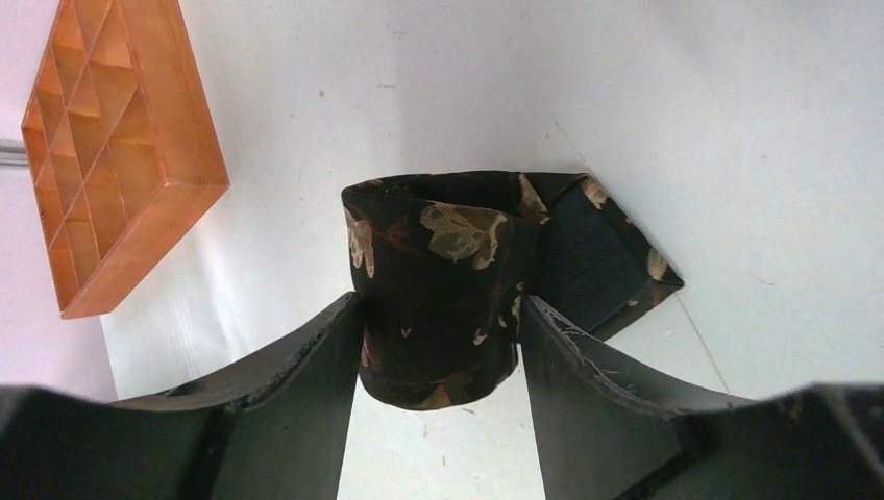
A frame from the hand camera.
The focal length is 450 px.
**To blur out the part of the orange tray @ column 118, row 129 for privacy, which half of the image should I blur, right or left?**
left

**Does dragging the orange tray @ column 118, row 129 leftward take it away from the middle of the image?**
yes

